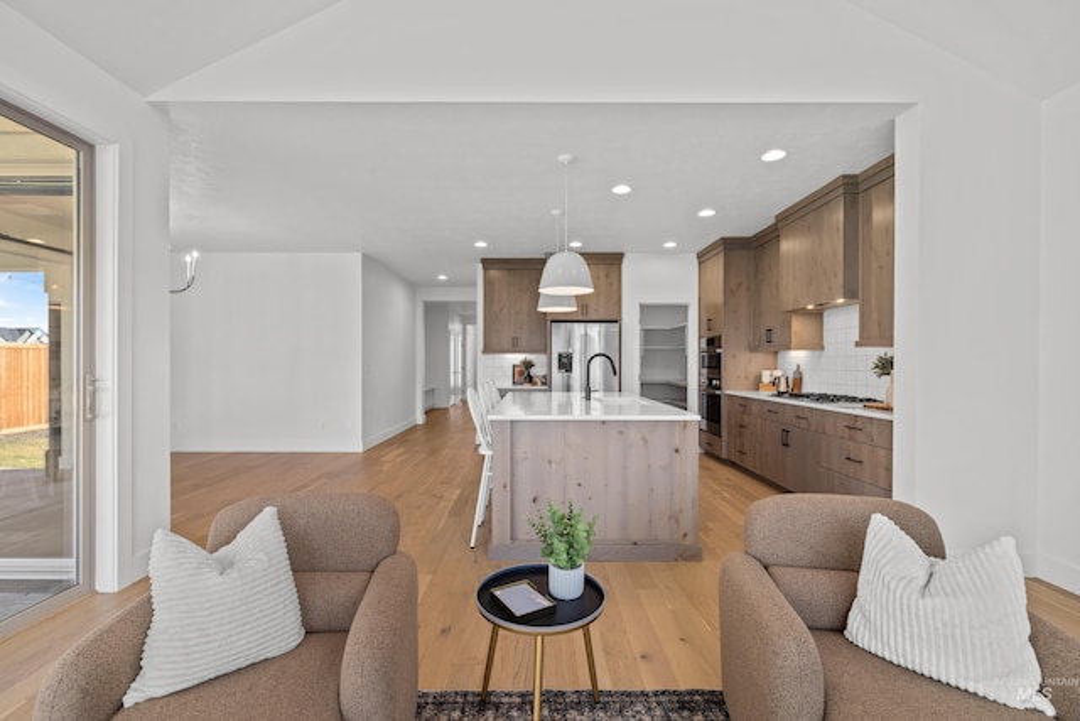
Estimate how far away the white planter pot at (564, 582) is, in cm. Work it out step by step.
Endpoints: (548, 582), (585, 582)
Actual size ≈ 11.6 cm
Apparent size = 585 - 548 = 37 px
Focal length ≈ 480 px
Distance from the camera = focal length × actual size / apparent size = 480 × 11.6 / 37 = 150.5 cm
